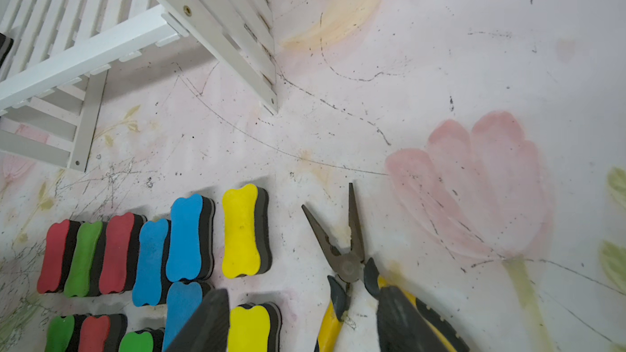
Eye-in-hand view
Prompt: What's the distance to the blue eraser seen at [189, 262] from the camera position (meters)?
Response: 0.268 meters

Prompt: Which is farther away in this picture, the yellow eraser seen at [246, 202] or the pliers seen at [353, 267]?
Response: The yellow eraser

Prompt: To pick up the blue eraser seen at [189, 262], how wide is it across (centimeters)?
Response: 4.0 centimeters

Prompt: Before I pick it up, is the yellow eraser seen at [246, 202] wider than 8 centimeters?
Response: No

